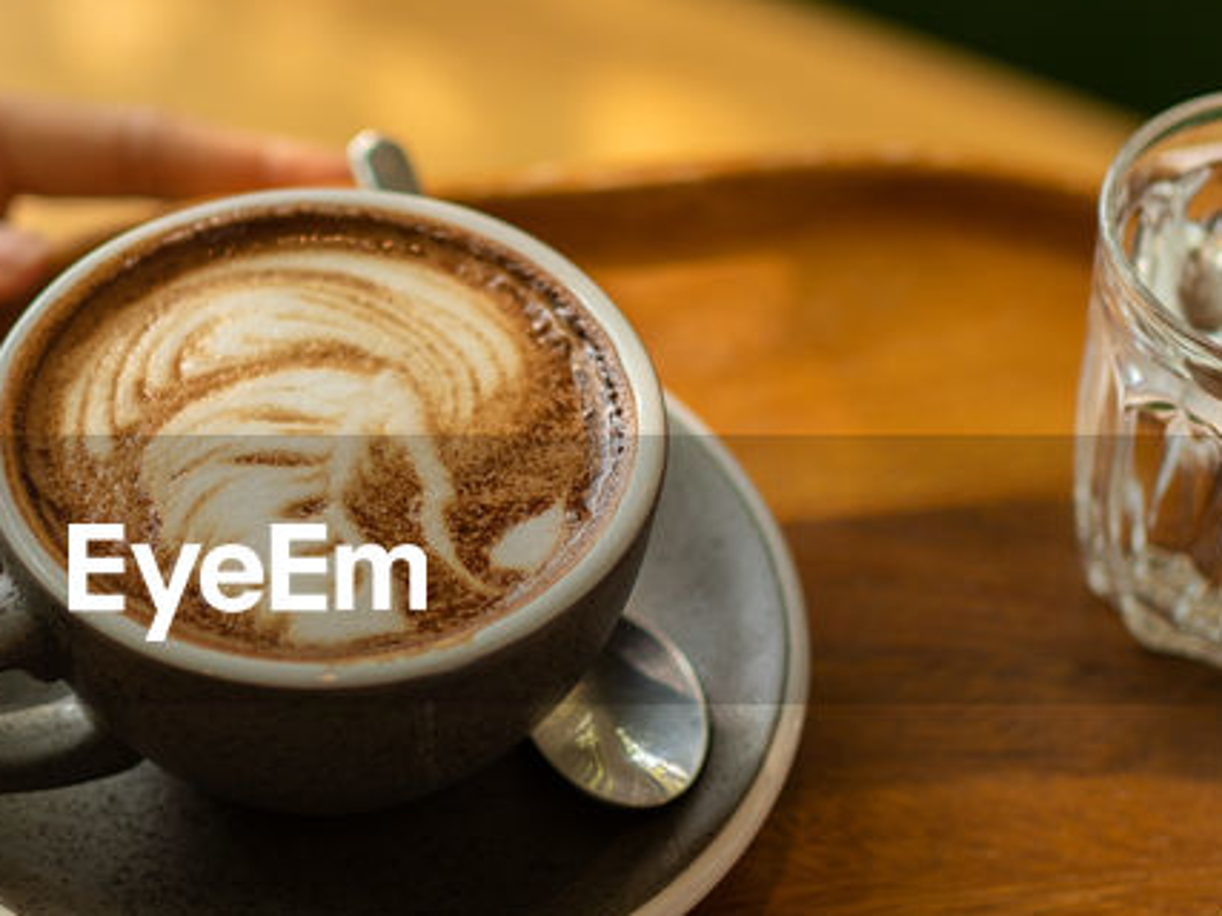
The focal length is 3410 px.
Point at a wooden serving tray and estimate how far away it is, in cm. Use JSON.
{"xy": [891, 837], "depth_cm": 53.1}
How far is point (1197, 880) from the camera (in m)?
0.531
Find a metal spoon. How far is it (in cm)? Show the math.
Pixel: (622, 679)
Opposite edges: (367, 130), (659, 805)
Span in the image = √((659 − 367)² + (805 − 130)²) = 735 px
Real span ≈ 11.0 cm
Depth = focal length × real span ÷ span in the image = 3410 × 11.0 ÷ 735 = 51.0 cm
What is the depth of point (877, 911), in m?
0.521
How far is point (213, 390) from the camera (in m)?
0.493
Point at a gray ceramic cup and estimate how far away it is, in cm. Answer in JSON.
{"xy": [241, 688], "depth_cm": 45.7}
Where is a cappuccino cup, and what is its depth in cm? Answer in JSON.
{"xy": [293, 510], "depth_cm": 48.0}
